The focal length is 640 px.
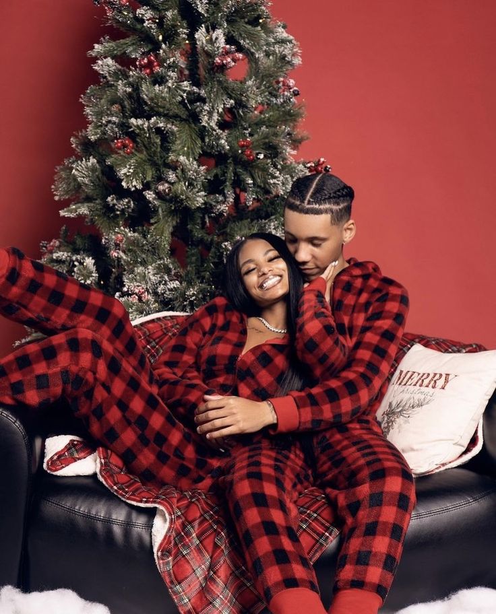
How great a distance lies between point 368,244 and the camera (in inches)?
127

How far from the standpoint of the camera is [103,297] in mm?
1676

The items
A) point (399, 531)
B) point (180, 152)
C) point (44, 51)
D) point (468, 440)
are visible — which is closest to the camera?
point (399, 531)

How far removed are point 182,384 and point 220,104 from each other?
108 centimetres

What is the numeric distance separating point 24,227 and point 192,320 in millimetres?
1423

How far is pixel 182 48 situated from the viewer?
2342mm

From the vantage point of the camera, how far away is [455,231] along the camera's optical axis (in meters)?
3.19

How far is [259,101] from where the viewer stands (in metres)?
2.35

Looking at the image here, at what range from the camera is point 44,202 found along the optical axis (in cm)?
302

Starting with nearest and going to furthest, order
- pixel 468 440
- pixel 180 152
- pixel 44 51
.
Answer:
pixel 468 440 < pixel 180 152 < pixel 44 51

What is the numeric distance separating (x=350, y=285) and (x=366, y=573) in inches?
34.9

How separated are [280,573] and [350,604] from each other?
144 mm

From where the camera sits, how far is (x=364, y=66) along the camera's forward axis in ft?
10.3

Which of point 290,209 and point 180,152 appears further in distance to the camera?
point 180,152

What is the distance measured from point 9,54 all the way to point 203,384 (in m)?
2.02

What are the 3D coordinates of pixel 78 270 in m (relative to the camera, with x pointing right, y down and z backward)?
(-0.64, -0.14, -2.39)

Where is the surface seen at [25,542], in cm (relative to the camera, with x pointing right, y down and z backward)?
(-52, 55, -148)

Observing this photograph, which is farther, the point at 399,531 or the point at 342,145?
the point at 342,145

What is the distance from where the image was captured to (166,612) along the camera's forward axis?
1.42 metres

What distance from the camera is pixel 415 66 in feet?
10.3

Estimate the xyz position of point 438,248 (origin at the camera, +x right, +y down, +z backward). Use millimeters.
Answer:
(961, -294, -3213)

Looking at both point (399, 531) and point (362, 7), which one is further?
point (362, 7)

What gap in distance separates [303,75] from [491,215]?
1.16 m
